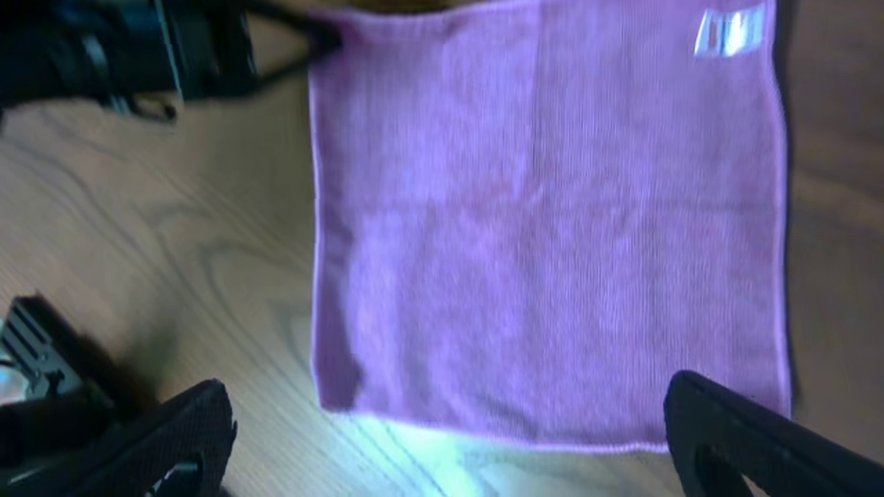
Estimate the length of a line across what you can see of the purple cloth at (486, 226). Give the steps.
Physical size ≈ 31.3 cm
Edges: (318, 228), (783, 223)
Size in the image = √((783 - 318)² + (228 - 223)²) = 465 px
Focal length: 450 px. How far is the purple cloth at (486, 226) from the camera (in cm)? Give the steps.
Depth = focal length · physical size / size in the image = 450 · 31.3 / 465 = 30.3 cm
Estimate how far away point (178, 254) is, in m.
0.436
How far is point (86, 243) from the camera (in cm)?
50.0
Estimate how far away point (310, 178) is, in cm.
37.8
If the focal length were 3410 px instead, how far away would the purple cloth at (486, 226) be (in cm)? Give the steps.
Depth = focal length · physical size / size in the image = 3410 · 31.3 / 465 = 229.5 cm
